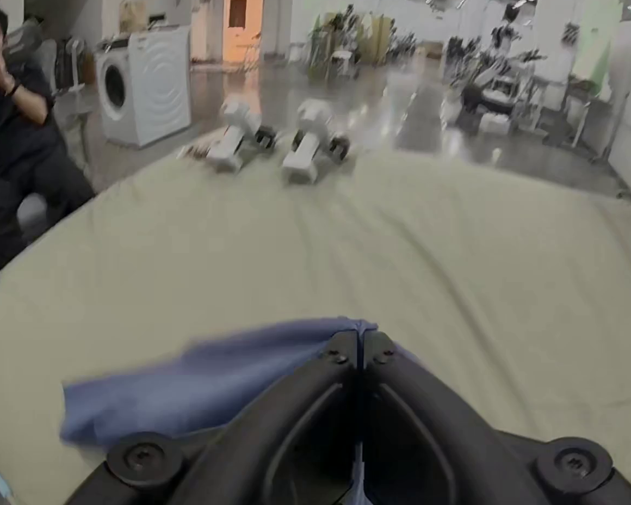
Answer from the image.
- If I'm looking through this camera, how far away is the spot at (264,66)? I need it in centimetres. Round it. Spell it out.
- five hundred sixty-seven centimetres
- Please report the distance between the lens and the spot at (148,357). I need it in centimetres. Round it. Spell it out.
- thirty-eight centimetres
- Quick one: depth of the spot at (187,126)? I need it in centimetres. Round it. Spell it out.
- two hundred forty centimetres
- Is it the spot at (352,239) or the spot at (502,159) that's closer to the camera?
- the spot at (352,239)
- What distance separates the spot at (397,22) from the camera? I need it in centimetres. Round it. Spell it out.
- five hundred thirty-one centimetres
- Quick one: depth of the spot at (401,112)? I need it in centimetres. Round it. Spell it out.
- three hundred thirty-two centimetres
